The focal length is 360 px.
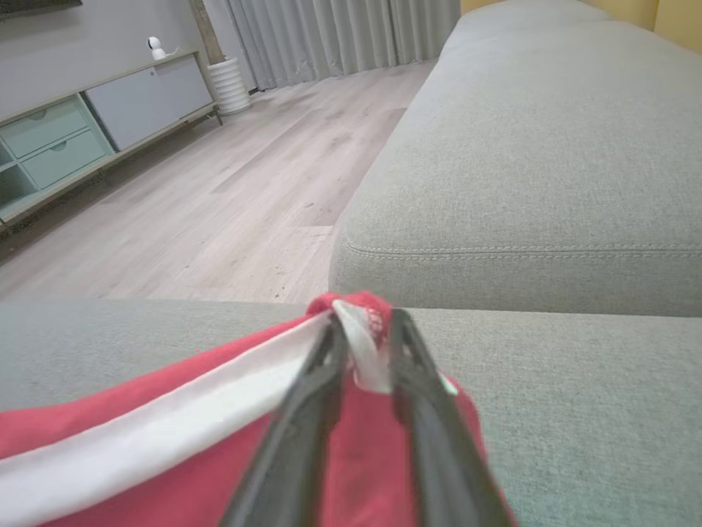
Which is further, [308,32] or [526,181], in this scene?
[308,32]

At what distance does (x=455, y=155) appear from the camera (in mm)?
436

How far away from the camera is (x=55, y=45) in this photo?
6.661 feet

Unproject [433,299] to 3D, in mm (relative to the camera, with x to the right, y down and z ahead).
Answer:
(80, 35, 345)

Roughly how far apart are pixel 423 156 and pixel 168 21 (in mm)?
3020

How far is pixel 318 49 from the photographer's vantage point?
3.261 metres

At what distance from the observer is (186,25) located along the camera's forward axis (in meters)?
2.786

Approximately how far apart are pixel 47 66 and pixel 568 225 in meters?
2.682

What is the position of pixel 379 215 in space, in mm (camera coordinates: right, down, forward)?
(31, -52, 400)

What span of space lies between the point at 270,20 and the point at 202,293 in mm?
3135

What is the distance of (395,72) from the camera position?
285.8cm

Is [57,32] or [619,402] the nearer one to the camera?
[619,402]

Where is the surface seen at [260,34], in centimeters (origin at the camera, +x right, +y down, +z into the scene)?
(-79.4, -201.3, 334.2)

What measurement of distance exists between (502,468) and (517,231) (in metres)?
0.239

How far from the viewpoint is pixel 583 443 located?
0.133m

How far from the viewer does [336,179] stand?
1.414 meters

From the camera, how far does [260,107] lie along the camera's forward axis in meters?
2.939

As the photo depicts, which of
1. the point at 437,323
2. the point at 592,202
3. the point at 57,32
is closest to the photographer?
the point at 437,323

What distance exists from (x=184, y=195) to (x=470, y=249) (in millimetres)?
1628

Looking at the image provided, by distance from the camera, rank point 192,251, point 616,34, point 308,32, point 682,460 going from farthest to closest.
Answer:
point 308,32
point 192,251
point 616,34
point 682,460

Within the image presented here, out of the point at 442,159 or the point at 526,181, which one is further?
the point at 442,159

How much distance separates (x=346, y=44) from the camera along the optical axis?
3.168 metres

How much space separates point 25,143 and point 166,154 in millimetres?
856
